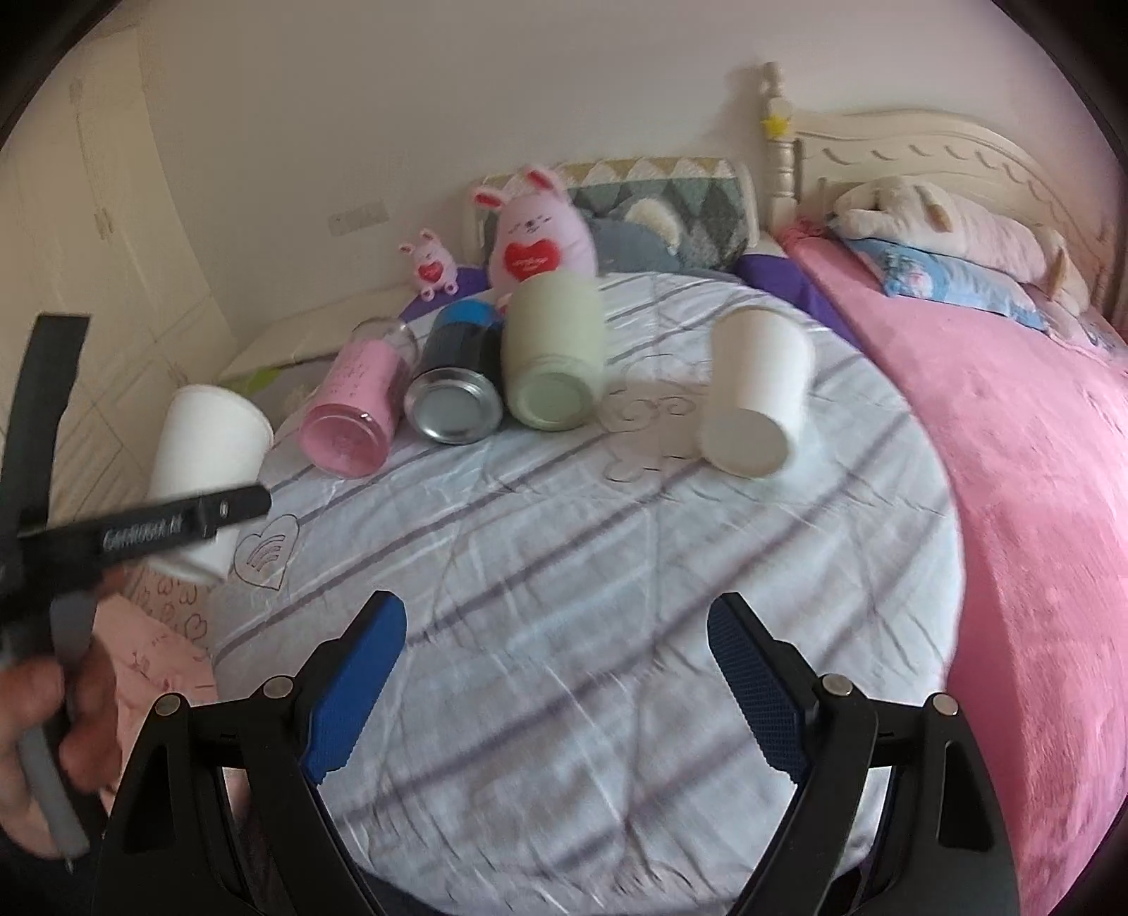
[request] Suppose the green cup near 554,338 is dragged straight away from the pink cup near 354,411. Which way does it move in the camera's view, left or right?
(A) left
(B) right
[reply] (B) right
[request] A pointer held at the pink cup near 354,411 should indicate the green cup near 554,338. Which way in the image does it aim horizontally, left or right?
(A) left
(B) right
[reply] (B) right
